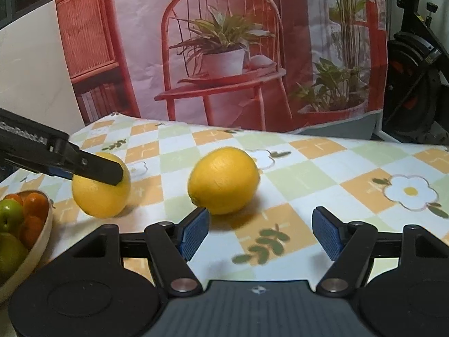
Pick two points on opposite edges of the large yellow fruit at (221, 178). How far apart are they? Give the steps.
Actual size ≈ 5.5 cm
Edges: (195, 165), (253, 195)
Apparent size = sqrt((253 - 195)^2 + (195 - 165)^2) = 65 px
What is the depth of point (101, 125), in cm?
50.7
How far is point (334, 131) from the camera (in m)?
1.085
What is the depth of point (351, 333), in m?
0.038
